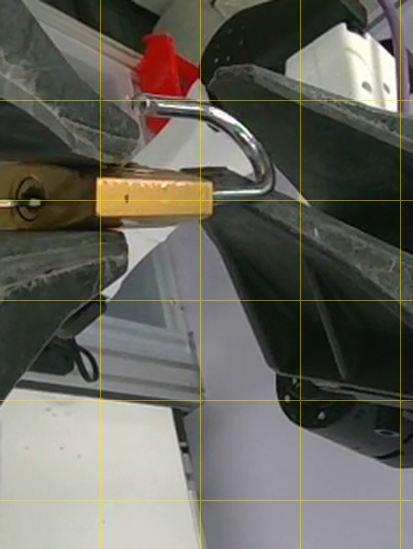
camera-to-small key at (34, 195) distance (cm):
13
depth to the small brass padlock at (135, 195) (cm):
14
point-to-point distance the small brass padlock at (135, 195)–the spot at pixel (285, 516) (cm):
71
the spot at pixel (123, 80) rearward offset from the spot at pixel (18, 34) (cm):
102
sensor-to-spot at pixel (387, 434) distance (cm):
32
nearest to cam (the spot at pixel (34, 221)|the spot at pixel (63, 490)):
spot at pixel (34, 221)
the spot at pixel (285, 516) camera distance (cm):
79
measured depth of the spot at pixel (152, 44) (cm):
113
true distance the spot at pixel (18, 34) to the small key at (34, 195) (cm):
5
